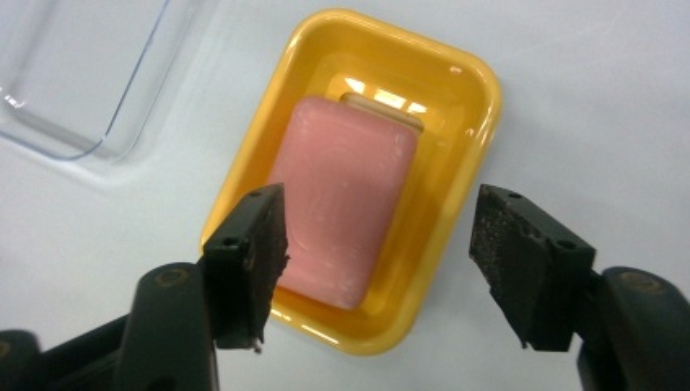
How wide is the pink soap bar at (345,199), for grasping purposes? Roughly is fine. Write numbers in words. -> Five centimetres
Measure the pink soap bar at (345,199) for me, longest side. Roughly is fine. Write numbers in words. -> Nine centimetres
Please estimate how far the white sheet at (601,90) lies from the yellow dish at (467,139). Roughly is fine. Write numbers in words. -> Eight centimetres
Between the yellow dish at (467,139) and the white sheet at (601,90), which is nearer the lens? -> The yellow dish
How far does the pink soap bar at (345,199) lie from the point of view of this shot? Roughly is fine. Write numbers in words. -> Fourteen centimetres
